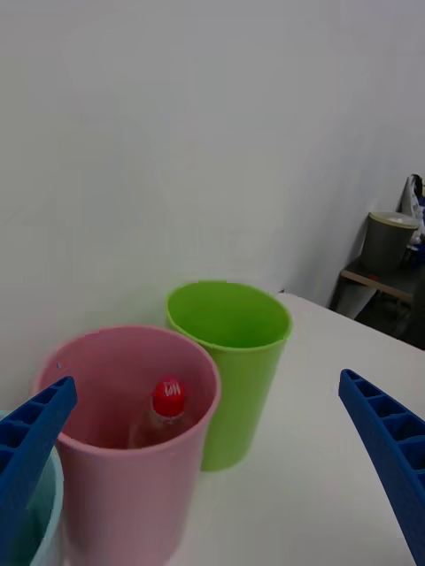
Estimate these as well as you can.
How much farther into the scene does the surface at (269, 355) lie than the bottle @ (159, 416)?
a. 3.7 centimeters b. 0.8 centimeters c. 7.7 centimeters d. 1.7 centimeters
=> c
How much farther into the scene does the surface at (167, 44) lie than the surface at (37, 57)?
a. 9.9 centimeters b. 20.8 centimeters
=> a
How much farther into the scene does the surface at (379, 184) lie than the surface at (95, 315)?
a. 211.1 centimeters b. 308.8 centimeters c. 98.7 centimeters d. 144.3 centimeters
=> c
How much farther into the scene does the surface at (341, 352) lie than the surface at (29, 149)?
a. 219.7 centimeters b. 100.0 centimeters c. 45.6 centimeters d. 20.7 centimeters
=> c
